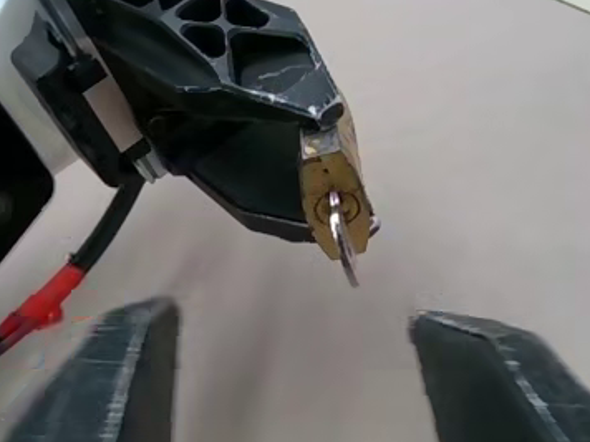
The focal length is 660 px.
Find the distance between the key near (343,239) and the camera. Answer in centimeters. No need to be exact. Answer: 12 cm
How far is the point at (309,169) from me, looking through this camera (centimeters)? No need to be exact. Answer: 11 cm
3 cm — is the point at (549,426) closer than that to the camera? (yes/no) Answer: No
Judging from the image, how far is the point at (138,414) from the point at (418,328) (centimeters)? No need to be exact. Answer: 6 cm
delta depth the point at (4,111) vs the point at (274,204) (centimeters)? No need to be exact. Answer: 2 cm
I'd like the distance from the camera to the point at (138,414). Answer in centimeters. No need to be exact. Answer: 7 cm
